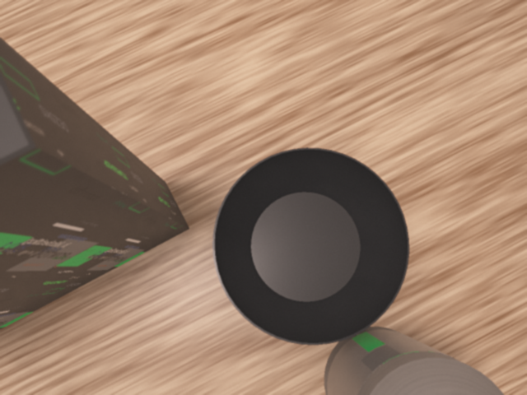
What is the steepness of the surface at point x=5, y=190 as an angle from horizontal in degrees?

90 deg

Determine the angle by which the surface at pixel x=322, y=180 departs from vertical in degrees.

40 deg

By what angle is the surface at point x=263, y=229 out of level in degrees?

0 deg

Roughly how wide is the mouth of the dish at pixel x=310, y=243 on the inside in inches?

4.1 inches

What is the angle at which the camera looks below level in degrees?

81 deg

